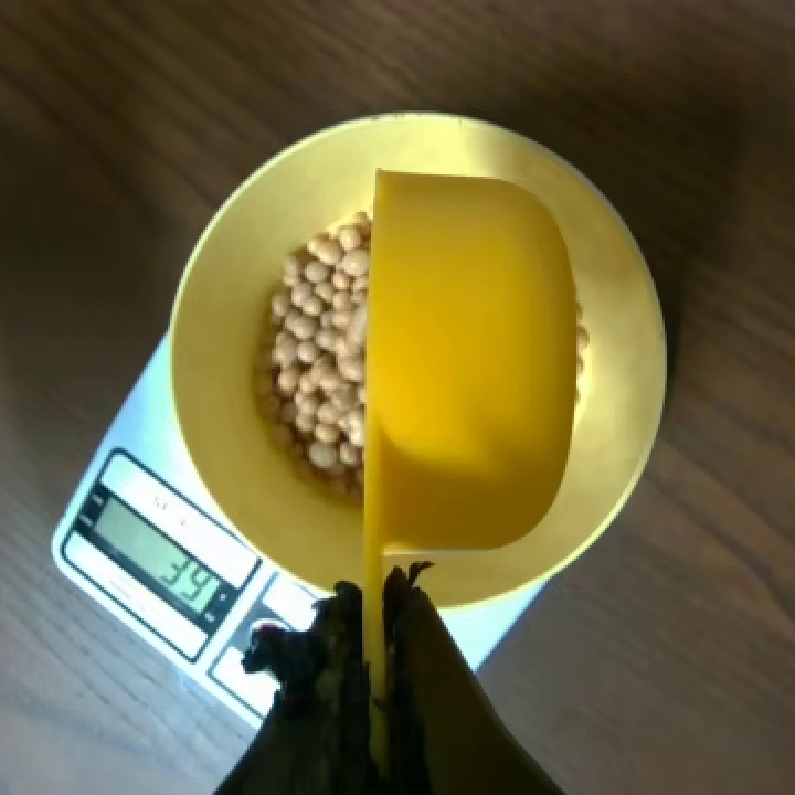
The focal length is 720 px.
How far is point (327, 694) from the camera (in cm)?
7.2
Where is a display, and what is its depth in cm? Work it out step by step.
Location: (122, 528)
Edges: (102, 511), (211, 598)
Size in pixels = √((211 - 102)² + (598 - 511)²) = 139 px
Real size ≈ 5.2 cm
Depth = focal length × real size / size in pixels = 720 × 5.2 / 139 = 26.9 cm
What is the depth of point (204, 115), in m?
0.26
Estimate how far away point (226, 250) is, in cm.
18.4
